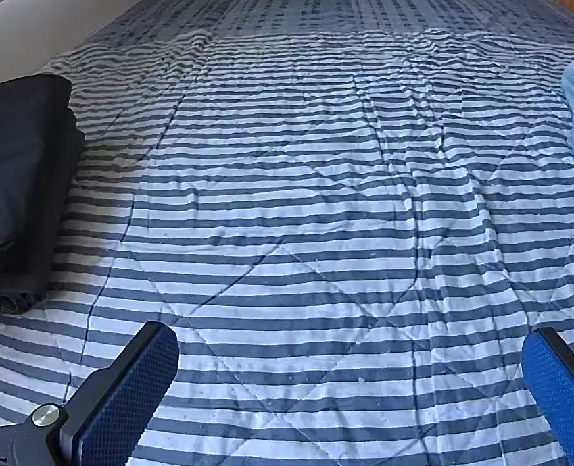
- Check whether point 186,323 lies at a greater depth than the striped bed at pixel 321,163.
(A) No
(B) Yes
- A
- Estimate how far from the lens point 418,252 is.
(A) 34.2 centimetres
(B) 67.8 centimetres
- A
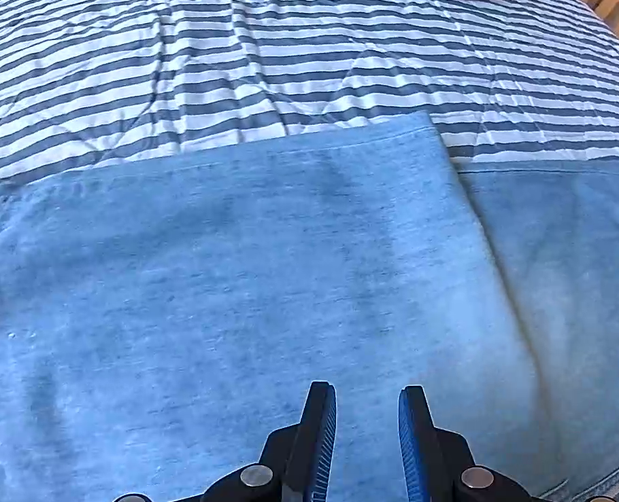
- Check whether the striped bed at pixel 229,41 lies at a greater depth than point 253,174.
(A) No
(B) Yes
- B
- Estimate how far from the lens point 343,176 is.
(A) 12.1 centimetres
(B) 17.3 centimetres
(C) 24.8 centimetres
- C
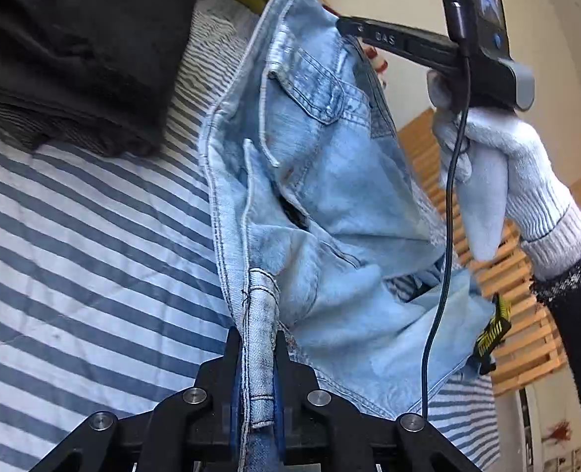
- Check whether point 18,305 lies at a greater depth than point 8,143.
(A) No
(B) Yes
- A
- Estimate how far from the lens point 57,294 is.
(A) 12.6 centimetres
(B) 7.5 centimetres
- A
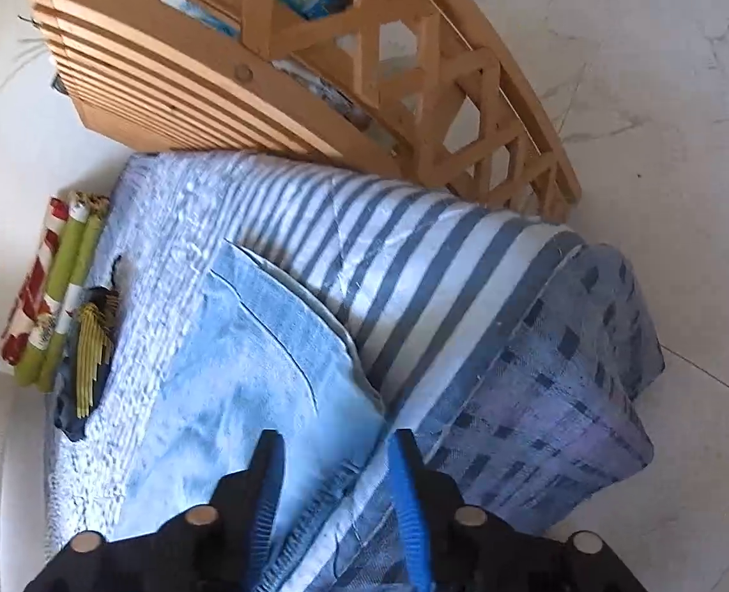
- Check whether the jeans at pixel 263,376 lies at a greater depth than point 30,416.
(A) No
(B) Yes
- A
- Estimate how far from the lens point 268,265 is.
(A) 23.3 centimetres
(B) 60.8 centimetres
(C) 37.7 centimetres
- A
